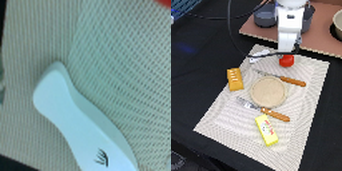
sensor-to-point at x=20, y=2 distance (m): 0.129
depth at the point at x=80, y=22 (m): 0.129
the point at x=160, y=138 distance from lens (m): 0.154
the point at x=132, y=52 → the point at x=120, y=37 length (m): 0.011
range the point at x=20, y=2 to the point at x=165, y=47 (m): 0.094
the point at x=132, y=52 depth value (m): 0.132
